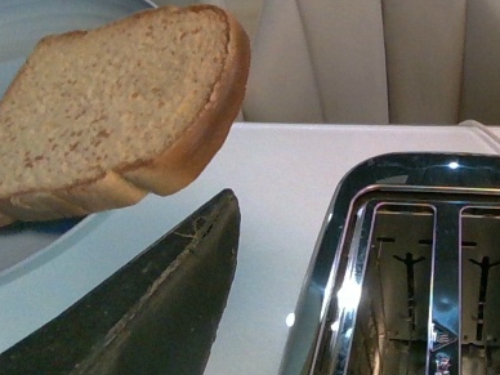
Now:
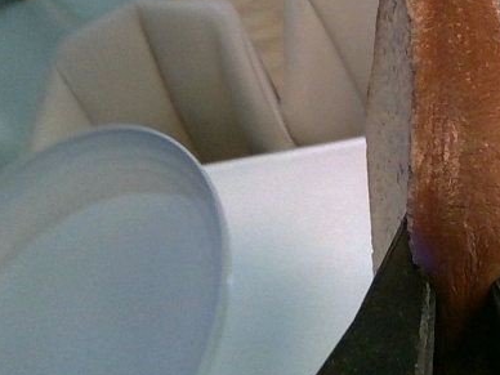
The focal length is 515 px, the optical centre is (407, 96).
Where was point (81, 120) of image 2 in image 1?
hidden
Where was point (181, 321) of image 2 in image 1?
hidden
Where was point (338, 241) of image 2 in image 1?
[265, 211]
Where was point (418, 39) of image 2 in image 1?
moved
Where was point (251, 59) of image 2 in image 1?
hidden
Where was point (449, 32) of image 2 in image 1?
moved
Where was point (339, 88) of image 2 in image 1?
[301, 82]
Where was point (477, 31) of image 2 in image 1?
moved
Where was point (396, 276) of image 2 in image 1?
on the gripper
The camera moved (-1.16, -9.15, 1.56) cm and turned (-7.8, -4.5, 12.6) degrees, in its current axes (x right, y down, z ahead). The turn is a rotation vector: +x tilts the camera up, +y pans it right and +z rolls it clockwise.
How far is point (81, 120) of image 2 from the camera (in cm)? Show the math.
Same point in image 1: hidden, so can't triangulate
Depth by eye ≈ 84.6 cm
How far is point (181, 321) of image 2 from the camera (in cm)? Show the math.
Same point in image 1: hidden, so can't triangulate
Depth by eye ≈ 24.2 cm
